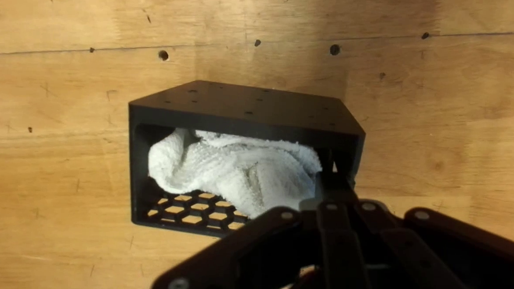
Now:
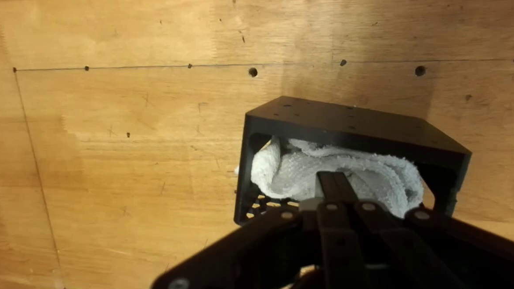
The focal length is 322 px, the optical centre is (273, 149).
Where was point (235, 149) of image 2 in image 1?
hidden
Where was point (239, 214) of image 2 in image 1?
[135, 212]
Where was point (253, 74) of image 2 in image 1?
[164, 57]
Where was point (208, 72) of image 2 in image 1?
[114, 56]
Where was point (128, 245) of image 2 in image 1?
[47, 250]
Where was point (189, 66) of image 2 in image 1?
[91, 50]
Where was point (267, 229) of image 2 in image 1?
on the gripper
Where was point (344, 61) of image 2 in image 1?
[258, 41]
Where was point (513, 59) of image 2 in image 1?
[421, 36]
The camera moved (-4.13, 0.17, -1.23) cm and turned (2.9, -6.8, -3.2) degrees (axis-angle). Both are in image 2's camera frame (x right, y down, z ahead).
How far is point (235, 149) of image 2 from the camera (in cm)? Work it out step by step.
In image 1: hidden, so can't triangulate
Estimated depth: about 35.6 cm
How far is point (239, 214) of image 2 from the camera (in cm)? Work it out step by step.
In image 1: (135, 212)
Lens distortion: small
Corrected for the turn = (135, 212) rotated by (-2.9, 6.8, 3.2) degrees = (173, 219)
Disparity in x = 173 - 239 = -66 px
Pixels from centre = 173 - 273 = -100 px
Depth = (focal length * move right - pixels from centre * move ahead) / disparity = (322 * (-4.13) - (-100) * (-1.23)) / (-66) = (-1329.86 - 123) / (-66) = -1452.86 / (-66) = 22.0 cm
